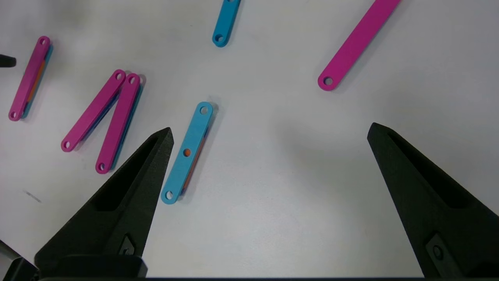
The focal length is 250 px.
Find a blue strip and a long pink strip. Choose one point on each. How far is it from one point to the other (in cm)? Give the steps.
Blue strip: at (226, 20), depth: about 29.3 cm
Long pink strip: at (132, 83), depth: about 31.0 cm
Difference across the image: about 13.5 cm
Depth difference = 31.0 - 29.3 = 1.7 cm
Straight-line distance = sqrt(difference across the image^2 + depth difference^2) = sqrt(13.5^2 + 1.7^2) = 13.6 cm
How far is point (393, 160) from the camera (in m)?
0.102
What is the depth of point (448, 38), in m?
0.238
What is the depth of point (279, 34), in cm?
28.3
